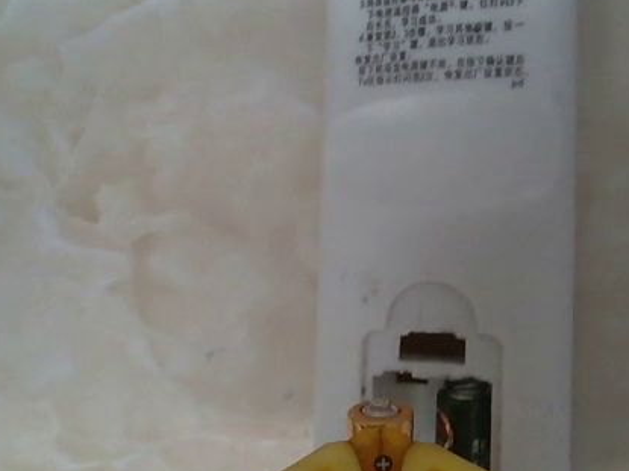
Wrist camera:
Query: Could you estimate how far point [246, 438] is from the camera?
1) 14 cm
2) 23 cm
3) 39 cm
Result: 1
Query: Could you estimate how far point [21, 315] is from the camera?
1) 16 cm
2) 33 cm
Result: 1
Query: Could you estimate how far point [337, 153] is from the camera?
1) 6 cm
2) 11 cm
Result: 2
